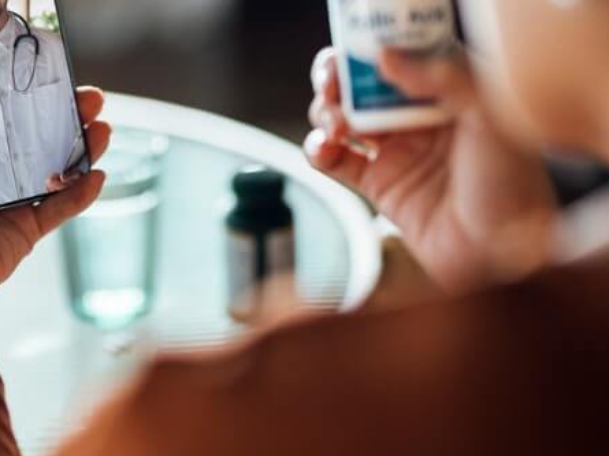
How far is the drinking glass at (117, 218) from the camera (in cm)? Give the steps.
Edges: (119, 127), (102, 329)
Real size ≈ 15.1 cm
Size in pixels = √((119 - 102)² + (329 - 127)²) = 203 px
Focal length ≈ 1460 px
Depth = focal length · real size / size in pixels = 1460 · 15.1 / 203 = 108.6 cm
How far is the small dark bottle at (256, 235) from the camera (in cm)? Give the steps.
Edges: (241, 168), (245, 321)
Real size ≈ 11.1 cm
Size in pixels = √((245 - 241)² + (321 - 168)²) = 153 px
Depth = focal length · real size / size in pixels = 1460 · 11.1 / 153 = 105.9 cm
